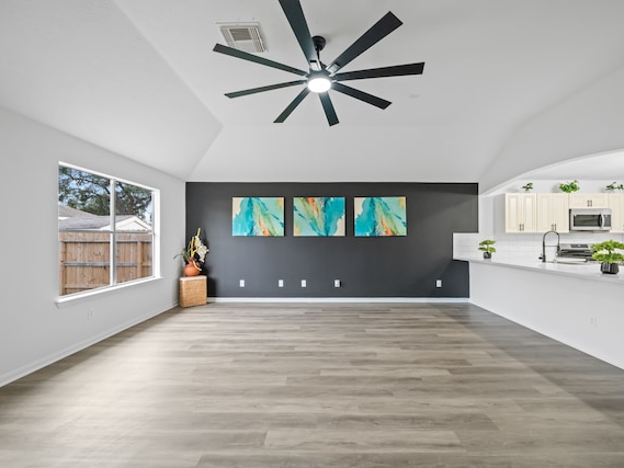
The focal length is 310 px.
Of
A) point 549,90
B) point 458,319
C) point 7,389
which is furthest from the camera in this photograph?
point 458,319

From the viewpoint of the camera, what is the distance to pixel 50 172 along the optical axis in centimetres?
324

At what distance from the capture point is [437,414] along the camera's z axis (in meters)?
2.18

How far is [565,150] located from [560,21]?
1722mm

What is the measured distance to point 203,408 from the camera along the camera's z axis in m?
2.34

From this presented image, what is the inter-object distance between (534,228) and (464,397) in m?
4.29

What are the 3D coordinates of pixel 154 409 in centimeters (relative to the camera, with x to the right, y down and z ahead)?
(-116, 130, 233)

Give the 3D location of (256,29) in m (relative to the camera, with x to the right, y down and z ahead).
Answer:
(-0.45, -1.67, 2.53)

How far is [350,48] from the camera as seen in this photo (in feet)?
6.84

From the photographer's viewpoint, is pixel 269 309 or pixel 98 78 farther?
pixel 269 309

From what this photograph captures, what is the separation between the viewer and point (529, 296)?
165 inches

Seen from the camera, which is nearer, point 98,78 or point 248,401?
point 248,401

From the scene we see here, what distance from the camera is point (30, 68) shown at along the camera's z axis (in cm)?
254

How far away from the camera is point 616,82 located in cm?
295

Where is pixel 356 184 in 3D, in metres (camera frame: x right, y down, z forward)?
(0.90, -0.98, 6.10)

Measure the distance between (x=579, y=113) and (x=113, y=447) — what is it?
5.21 meters

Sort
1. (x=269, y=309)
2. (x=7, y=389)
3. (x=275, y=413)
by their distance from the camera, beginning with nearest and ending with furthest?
(x=275, y=413) → (x=7, y=389) → (x=269, y=309)

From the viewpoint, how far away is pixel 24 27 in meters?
2.25

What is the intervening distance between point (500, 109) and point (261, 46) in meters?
3.22

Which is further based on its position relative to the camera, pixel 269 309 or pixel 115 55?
pixel 269 309

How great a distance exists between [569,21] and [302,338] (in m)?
4.03

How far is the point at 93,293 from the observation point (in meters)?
3.78

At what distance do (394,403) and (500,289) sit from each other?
11.7 ft
